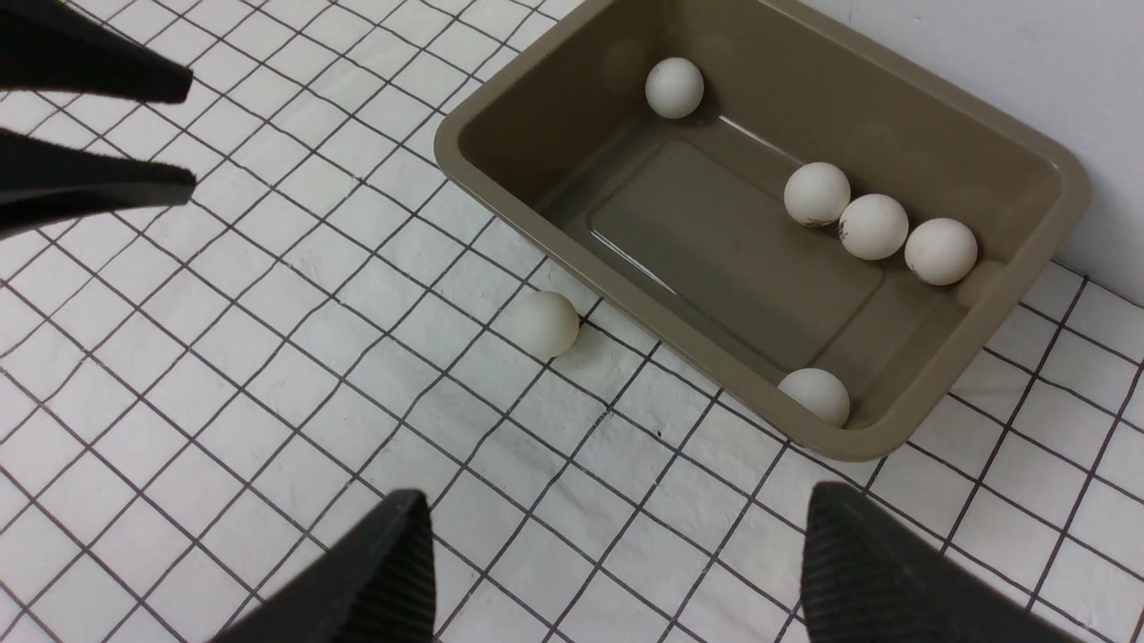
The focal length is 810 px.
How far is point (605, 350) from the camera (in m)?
0.493
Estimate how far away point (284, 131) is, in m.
0.581
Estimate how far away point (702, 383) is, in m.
0.481
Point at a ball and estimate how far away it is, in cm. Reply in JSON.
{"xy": [673, 87], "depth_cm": 54.4}
